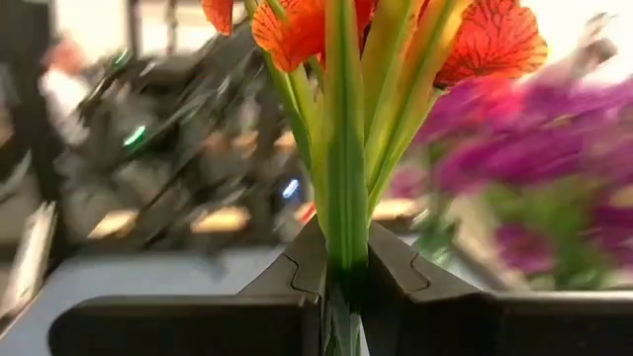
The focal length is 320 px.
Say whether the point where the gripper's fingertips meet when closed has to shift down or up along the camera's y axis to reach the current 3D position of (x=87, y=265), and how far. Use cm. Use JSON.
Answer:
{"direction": "down", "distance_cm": 13.7}

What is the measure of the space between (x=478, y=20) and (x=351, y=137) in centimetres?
4.8

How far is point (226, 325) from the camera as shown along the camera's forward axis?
0.033 meters

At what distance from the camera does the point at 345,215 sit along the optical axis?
0.078 metres

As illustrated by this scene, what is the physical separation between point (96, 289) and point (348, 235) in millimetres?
559

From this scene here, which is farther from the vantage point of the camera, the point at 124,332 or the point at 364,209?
the point at 364,209

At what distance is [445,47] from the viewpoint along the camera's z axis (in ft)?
0.278

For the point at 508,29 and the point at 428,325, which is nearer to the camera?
the point at 428,325

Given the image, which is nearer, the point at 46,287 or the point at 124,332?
the point at 124,332

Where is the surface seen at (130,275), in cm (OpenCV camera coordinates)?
(-30.3, 16.6, 52.2)

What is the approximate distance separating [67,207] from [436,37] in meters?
0.667

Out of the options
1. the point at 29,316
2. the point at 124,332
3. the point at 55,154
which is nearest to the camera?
the point at 124,332

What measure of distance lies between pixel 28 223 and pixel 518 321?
0.731 metres

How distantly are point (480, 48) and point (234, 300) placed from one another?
0.088 meters

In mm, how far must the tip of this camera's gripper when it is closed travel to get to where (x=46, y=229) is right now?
620

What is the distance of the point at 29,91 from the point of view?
475 mm

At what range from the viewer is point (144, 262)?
55.9 cm

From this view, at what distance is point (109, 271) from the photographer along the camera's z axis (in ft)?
1.742

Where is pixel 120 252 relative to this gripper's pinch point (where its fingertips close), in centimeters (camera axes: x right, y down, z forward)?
(-36.7, 12.4, 47.2)

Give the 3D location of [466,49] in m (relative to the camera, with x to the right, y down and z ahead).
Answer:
(0.041, -0.034, 0.086)

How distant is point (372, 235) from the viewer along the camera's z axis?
8.5 centimetres

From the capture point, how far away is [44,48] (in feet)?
1.548

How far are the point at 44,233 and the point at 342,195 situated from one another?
63.8 centimetres

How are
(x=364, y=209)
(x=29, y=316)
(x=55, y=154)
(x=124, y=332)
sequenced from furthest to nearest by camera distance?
(x=55, y=154) → (x=29, y=316) → (x=364, y=209) → (x=124, y=332)

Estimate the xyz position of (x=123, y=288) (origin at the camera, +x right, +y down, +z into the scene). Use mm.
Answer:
(-297, 177, 493)

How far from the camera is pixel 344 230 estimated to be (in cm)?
7.8

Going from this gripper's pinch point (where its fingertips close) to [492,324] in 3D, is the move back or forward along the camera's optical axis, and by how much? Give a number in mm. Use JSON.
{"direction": "back", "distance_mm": 72}
